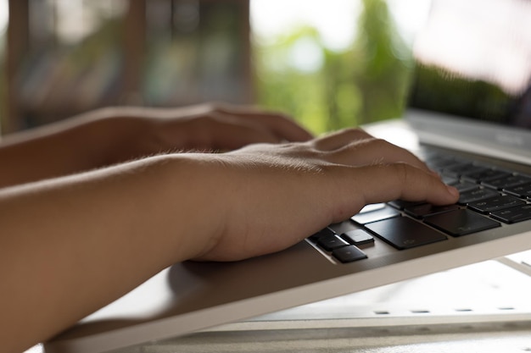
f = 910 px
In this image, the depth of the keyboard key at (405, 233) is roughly 0.313 m.
